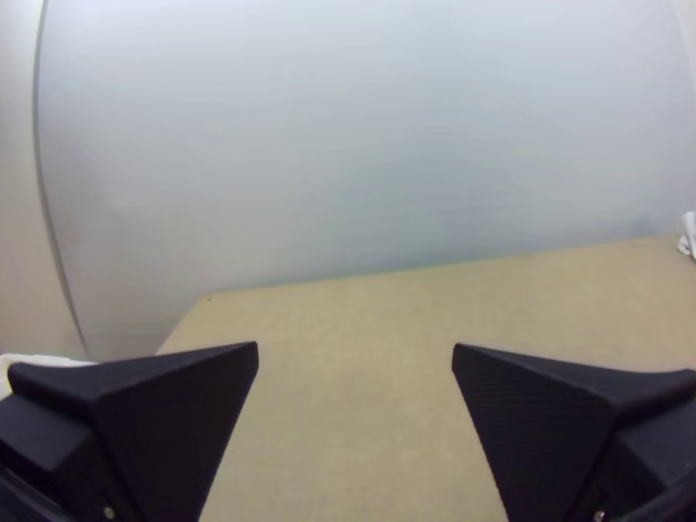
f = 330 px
Query: What is the depth value of pixel 230,233? Answer in inches.
Result: 22.2 inches
Query: Does pixel 447,304 sit beyond the 23 inches mark from the camera? Write 1 for yes and 0 for no.
Result: 0
Query: how far away is pixel 233,439 from pixel 520,256
Answer in inches.
Result: 19.1 inches
Query: What's the camera-distance offset of pixel 520,256 beyond pixel 317,370? Answer in inches.
Result: 8.0 inches
